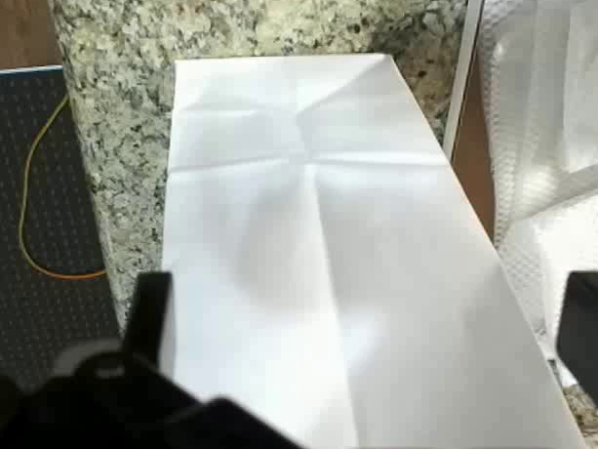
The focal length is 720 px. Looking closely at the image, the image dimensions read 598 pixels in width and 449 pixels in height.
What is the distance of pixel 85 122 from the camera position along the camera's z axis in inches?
19.02

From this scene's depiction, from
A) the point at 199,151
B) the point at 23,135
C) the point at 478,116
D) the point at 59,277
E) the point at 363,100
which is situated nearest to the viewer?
the point at 199,151

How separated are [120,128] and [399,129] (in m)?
0.203

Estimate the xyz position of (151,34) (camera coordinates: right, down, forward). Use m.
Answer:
(-0.095, -0.123, 0.456)

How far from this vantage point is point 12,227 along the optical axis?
1460mm

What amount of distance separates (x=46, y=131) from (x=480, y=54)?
1065mm

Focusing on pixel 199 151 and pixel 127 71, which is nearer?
pixel 199 151

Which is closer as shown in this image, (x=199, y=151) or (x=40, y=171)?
(x=199, y=151)

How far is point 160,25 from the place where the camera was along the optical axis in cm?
45.4

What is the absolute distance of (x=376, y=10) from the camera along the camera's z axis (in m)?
0.469

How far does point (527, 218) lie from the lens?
529 mm

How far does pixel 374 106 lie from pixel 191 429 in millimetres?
345

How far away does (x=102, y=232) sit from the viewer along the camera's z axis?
21.30 inches

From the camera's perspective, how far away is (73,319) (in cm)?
162.5

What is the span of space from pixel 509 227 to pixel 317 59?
19.2 cm

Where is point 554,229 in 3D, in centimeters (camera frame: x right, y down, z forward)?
(17.6, 0.4, 51.4)

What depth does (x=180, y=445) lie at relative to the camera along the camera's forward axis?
3.48 inches

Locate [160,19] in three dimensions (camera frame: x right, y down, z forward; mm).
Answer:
(-89, -131, 451)

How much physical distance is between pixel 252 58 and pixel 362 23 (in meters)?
0.075

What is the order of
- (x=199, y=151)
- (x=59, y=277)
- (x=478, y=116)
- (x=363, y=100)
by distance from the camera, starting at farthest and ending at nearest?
(x=59, y=277) > (x=478, y=116) > (x=363, y=100) > (x=199, y=151)

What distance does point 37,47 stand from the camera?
124.9 cm

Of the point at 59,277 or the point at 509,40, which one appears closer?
the point at 509,40

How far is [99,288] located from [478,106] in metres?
1.247
